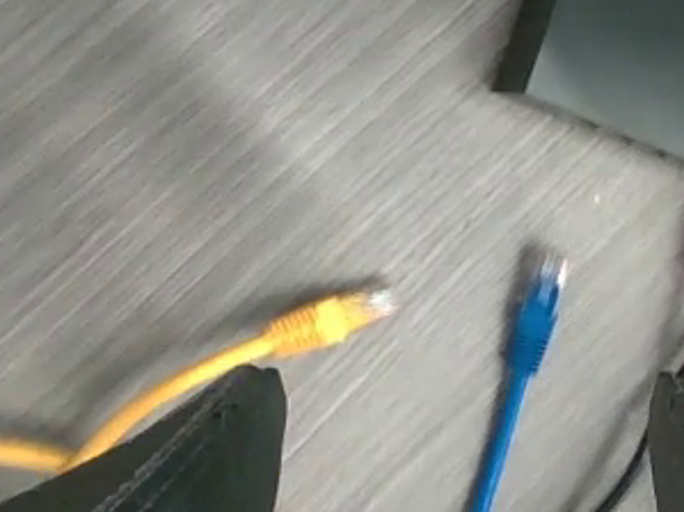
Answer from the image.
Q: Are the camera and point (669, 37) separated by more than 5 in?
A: Yes.
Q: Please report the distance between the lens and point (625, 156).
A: About 30.2 cm.
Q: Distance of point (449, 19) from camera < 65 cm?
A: Yes.
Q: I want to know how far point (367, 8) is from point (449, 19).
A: About 2.6 cm.
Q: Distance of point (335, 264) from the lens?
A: About 28.4 cm.
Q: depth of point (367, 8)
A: About 27.2 cm.
